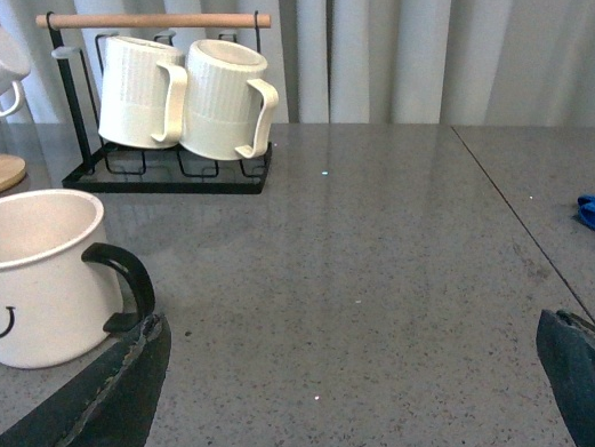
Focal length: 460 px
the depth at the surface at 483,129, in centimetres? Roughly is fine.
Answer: 69cm
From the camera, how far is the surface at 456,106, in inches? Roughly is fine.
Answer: 29in
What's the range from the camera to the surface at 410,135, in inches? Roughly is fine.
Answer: 27in
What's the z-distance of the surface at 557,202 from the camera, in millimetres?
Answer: 483mm
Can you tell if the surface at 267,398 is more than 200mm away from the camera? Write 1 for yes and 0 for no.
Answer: 1
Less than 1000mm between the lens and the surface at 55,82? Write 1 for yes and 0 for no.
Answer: 1
